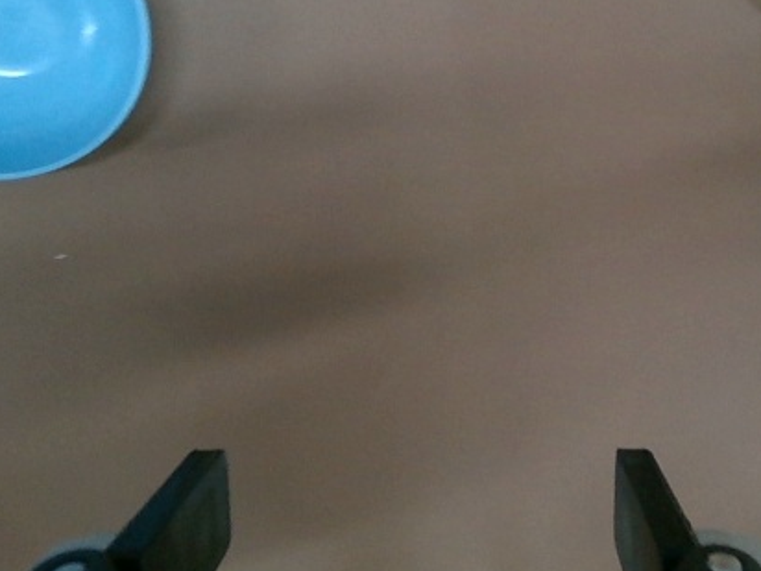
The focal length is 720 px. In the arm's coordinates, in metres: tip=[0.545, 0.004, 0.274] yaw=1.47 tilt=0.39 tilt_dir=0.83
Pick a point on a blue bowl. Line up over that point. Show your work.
Blue bowl: pixel (8, 6)
Going straight down, the gripper lands at: (297, 168)
Gap right in the picture ≈ -0.126 m
Gap up in the picture ≈ 0.097 m
Picture right, in the arm's axes = (cos(yaw), sin(yaw)) = (cos(1.47), sin(1.47)) = (0.101, 0.995)
Picture up, in the arm's axes = (-sin(yaw), cos(yaw)) = (-0.995, 0.101)
Move = gap right * picture right + gap up * picture up = -0.126 * (0.101, 0.995) + 0.097 * (-0.995, 0.101) = (-0.109, -0.116) m
Goal = tip + move = (0.545, 0.004) + (-0.109, -0.116) = (0.436, -0.112) m
Length of the move = sqrt((-0.109)^2 + (-0.116)^2) = 0.159 m
Lined up already (within 0.02 m)? 0.159 >= 0.02, so no
